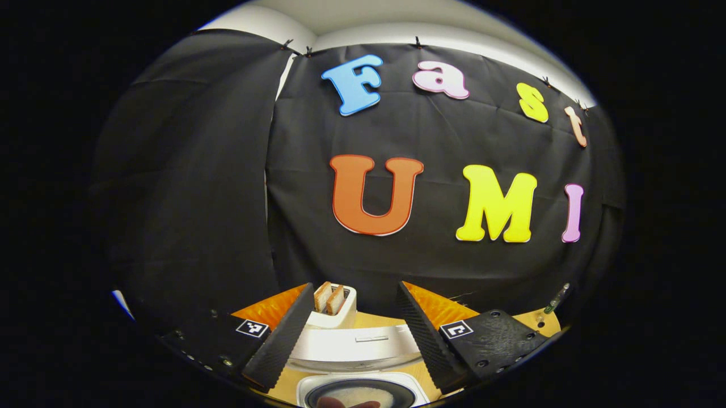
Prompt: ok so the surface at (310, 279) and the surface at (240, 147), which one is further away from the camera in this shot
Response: The surface at (310, 279) is the farther one.

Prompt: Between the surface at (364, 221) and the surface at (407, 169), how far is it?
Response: 23.9 centimeters

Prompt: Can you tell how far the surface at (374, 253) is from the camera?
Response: Maybe 59.9 centimeters.

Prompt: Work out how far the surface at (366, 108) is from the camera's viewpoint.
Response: Depth: 56.2 centimeters.

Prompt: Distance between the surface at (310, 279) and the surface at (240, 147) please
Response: Around 62.9 centimeters.

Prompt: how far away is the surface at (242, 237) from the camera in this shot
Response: Depth: 54.1 centimeters.

